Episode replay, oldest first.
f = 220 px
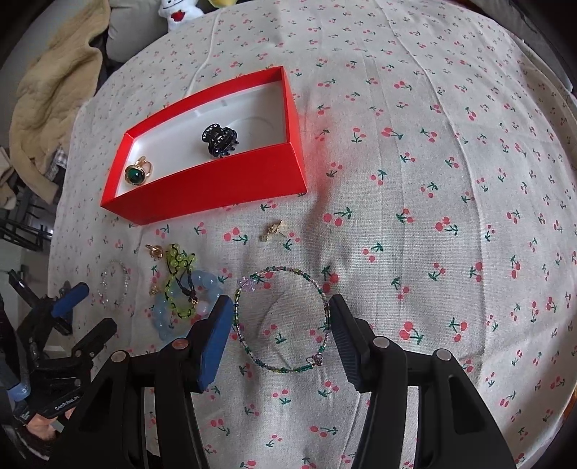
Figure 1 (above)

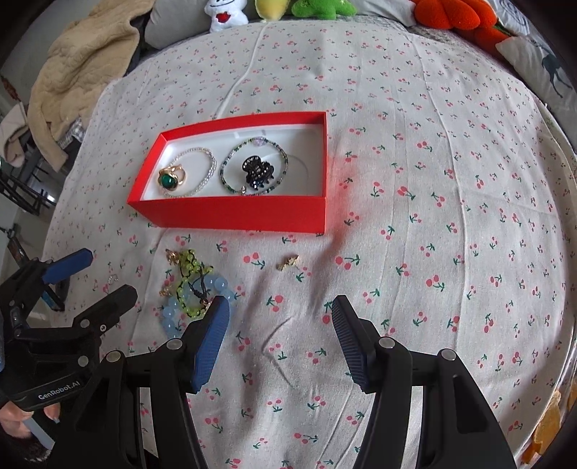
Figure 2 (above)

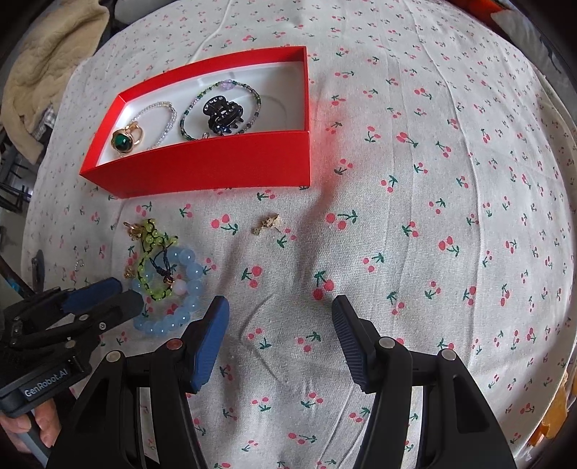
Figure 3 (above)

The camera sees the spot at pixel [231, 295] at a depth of 0.137 m.
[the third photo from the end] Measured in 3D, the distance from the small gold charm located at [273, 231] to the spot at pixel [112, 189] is 0.163 m.
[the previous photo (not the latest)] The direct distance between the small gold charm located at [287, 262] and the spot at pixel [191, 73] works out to 0.427 m.
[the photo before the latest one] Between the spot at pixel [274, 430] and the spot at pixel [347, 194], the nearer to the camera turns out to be the spot at pixel [274, 430].
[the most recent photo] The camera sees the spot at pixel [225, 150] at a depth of 0.108 m.
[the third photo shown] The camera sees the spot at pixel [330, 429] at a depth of 0.101 m.
